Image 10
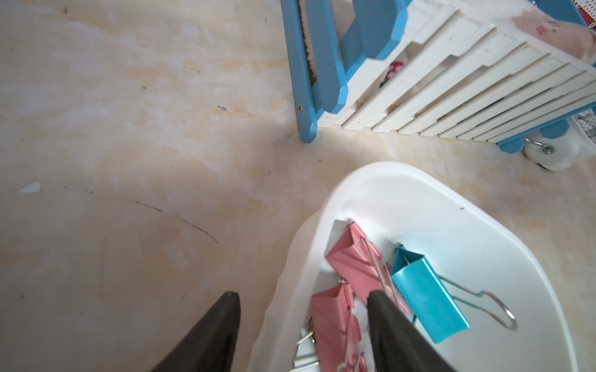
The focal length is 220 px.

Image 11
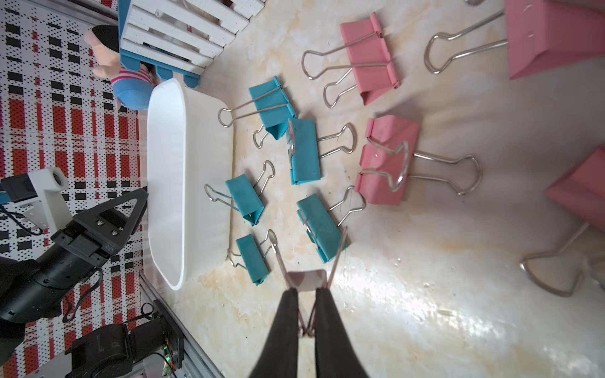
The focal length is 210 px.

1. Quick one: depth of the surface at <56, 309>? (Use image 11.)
~12.0 inches
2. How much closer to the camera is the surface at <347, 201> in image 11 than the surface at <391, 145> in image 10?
1.2 inches
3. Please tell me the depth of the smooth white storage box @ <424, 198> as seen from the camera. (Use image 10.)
~4.7 inches
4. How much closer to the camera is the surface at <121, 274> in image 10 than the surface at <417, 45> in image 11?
1.1 inches
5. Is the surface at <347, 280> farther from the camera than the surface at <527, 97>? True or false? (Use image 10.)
false
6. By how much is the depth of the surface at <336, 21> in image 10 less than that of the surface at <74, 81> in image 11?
19.2 inches
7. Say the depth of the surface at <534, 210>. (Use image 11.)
~4.0 inches
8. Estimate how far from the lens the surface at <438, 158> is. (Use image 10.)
~8.8 inches
